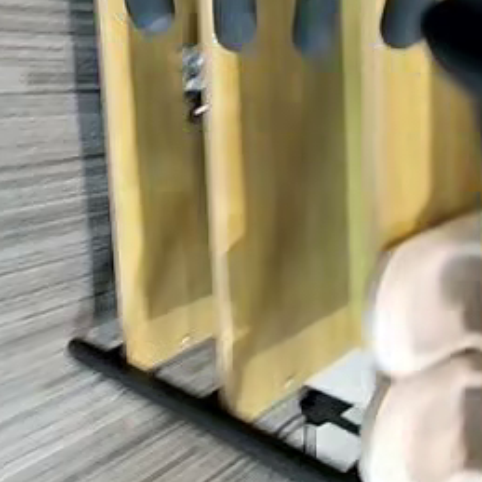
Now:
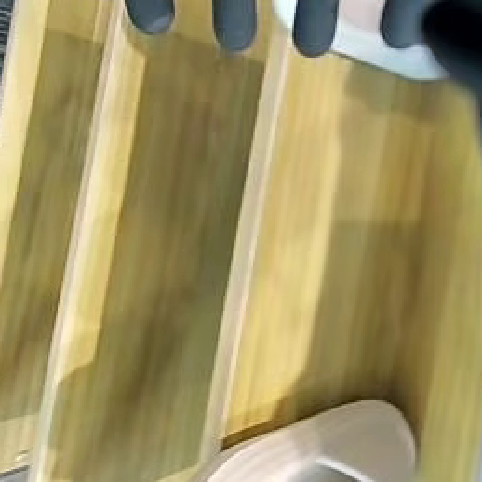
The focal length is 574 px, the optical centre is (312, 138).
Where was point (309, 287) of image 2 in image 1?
[415, 133]
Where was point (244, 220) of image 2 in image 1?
[361, 84]
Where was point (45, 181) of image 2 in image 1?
[154, 113]
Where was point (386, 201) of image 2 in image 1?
hidden
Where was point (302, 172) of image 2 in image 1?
hidden
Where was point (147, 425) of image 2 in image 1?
[294, 281]
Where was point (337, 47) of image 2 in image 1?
out of view
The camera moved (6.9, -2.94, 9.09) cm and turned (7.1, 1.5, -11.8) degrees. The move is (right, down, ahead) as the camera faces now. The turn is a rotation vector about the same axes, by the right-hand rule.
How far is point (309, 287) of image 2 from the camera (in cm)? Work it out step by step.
In image 1: (415, 133)
Lens distortion: small
Corrected for the turn = (415, 133) rotated by (-7.1, -1.5, 11.8) degrees = (392, 224)
Shift in x = 392 - 309 = 83 px
Pixels from centre = 392 - 312 = 80 px
Depth = (focal length · move right - pixels from centre · move ahead) / shift = (574 · 6.9 - 80 · 9.09) / 83 = (3960.6 - 727.2) / 83 = 3233.4 / 83 = 39.0 cm
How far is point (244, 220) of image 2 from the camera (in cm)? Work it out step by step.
In image 1: (361, 84)
Lens distortion: small
Corrected for the turn = (361, 84) rotated by (-7.1, -1.5, 11.8) degrees = (349, 164)
Shift in x = 349 - 244 = 105 px
Pixels from centre = 349 - 312 = 37 px
Depth = (focal length · move right - pixels from centre · move ahead) / shift = (574 · 6.9 - 37 · 9.09) / 105 = (3960.6 - 336.33) / 105 = 3624.27 / 105 = 34.5 cm
